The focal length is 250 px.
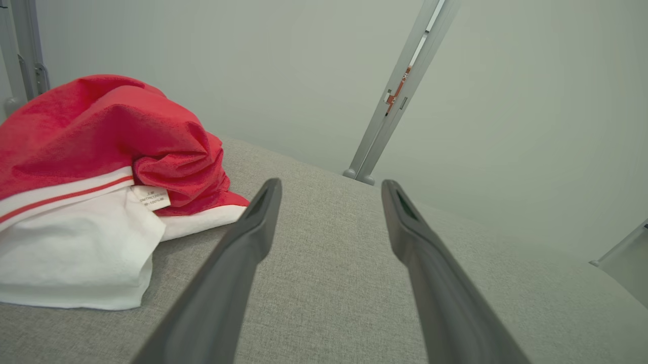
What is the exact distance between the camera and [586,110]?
62.9 cm

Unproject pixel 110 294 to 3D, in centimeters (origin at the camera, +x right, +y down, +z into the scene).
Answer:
(-15.5, 8.8, 17.2)

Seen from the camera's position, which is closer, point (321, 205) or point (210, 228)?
point (210, 228)

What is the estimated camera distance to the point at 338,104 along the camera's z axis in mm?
685

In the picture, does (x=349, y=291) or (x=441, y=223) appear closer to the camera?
(x=349, y=291)

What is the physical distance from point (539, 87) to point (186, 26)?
921 mm

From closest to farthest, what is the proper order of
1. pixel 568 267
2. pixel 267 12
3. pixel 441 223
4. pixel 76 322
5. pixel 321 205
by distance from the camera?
pixel 76 322
pixel 321 205
pixel 441 223
pixel 568 267
pixel 267 12

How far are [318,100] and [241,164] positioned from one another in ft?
1.237

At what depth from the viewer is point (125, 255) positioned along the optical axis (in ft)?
0.533

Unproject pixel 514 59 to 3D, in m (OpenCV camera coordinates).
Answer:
(0.472, -0.284, 0.591)

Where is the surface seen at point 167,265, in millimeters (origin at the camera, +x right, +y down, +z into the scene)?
(-136, 80, 212)

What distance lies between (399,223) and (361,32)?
63.2 cm

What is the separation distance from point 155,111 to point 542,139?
0.898 meters

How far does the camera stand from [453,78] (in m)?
0.626

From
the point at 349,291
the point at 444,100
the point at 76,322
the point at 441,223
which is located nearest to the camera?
the point at 76,322

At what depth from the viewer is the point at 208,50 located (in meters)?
0.642

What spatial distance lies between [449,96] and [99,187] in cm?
71.9

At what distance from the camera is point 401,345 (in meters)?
0.221

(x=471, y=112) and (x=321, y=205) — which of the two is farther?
(x=471, y=112)

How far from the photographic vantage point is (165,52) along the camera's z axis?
2.137 feet

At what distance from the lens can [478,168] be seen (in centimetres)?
73.7

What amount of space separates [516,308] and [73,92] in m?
0.546

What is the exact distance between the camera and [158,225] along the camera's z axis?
0.634ft
